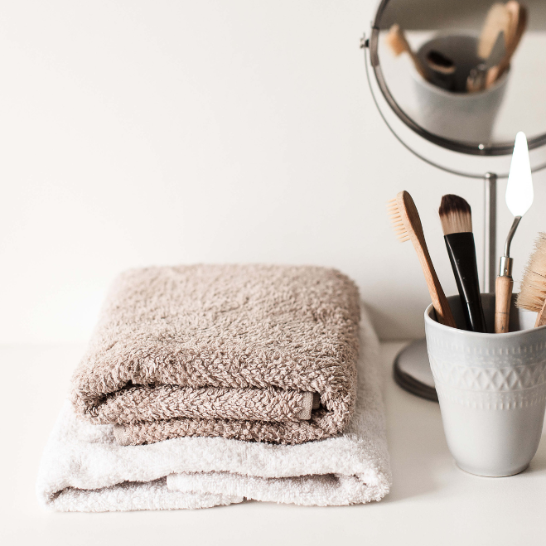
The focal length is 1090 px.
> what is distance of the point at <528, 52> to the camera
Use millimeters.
785
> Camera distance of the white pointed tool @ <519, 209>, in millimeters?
664
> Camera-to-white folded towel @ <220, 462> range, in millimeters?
646
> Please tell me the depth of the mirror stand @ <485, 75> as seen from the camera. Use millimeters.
788
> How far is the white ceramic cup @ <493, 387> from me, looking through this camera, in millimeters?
644
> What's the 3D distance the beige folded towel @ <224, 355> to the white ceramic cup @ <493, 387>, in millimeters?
164
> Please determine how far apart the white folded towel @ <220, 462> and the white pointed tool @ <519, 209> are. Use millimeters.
235
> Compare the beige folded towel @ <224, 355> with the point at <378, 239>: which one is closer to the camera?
beige folded towel @ <224, 355>
